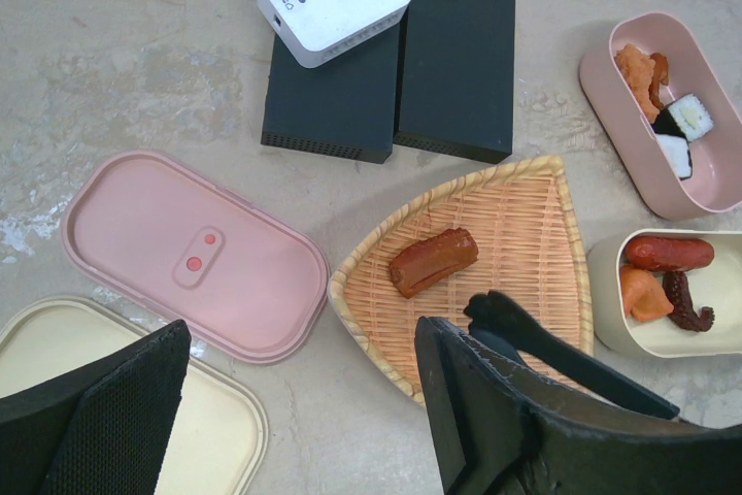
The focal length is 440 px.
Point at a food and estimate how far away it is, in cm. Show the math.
Location: (437, 257)
Endpoints: (393, 281), (472, 237)
Span in the image = sqrt((472 - 393)**2 + (281 - 237)**2) = 90 px
Real span ~ 6.8 cm
Distance = focal length * real span / span in the image = 440 * 6.8 / 90 = 33.2 cm
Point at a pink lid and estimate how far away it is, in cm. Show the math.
Location: (167, 237)
Endpoints: (80, 191), (313, 317)
Span in the image = sqrt((313 - 80)**2 + (317 - 191)**2) = 265 px
Real span ~ 18.5 cm
Distance = focal length * real span / span in the image = 440 * 18.5 / 265 = 30.7 cm
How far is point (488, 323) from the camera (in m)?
0.272
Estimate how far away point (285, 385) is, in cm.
31.8
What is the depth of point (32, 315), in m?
0.288
